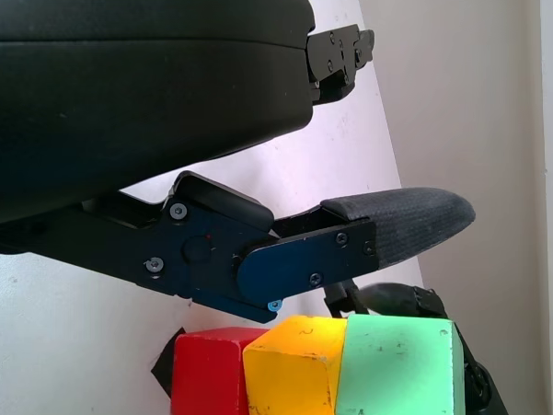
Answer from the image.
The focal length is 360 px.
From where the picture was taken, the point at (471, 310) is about 69.7 cm away.
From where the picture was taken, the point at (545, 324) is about 61.2 cm away.
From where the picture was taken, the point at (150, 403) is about 18.2 cm away.
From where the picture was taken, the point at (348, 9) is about 48.8 cm away.
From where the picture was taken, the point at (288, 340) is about 18.3 cm away.
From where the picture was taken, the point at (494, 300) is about 66.7 cm away.
